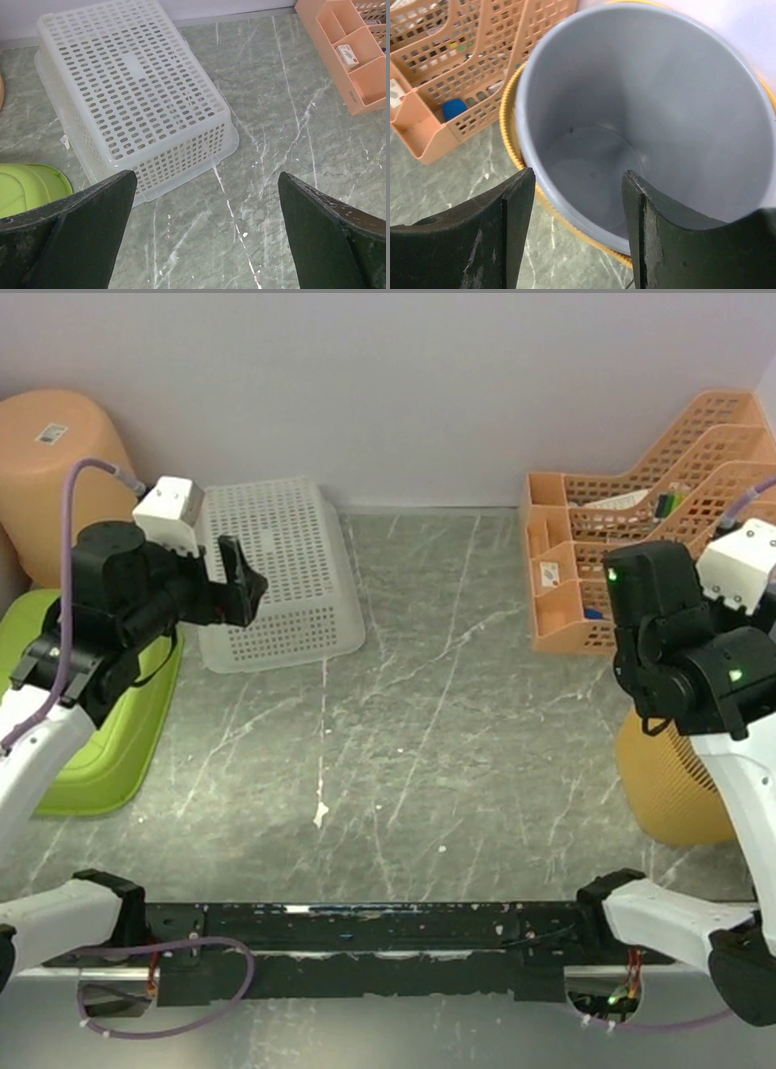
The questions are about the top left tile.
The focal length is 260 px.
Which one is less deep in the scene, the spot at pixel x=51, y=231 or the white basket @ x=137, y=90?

The spot at pixel x=51, y=231 is the nearer one.

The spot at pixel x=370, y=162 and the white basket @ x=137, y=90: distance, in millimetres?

It comes to 476 millimetres.

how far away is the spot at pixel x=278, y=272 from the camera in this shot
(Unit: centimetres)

Looks like 40.9 centimetres.

